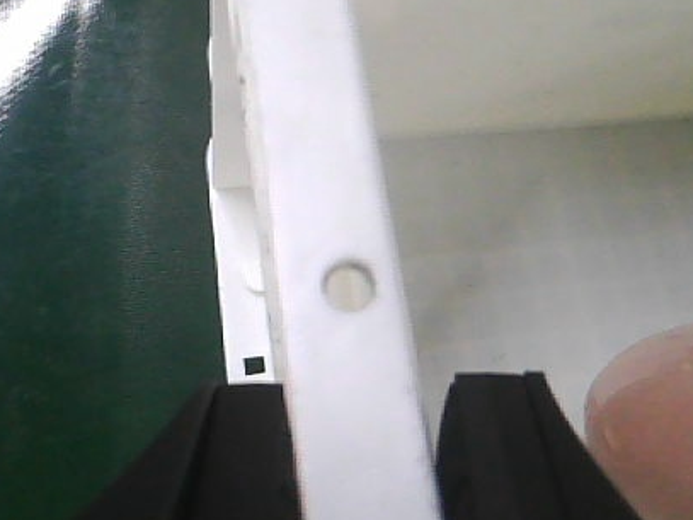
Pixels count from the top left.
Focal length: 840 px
Is pixel (191, 142) located more distant from the camera compared to pixel (317, 312)?
Yep.
Give me the direct distance from pixel (465, 335) to pixel (348, 411). Tell me briefly.
Roughly 23.6 centimetres.
Next, the distance between pixel (114, 340) and pixel (317, 312). Tell me briefly.
Somewhere around 28.2 centimetres.
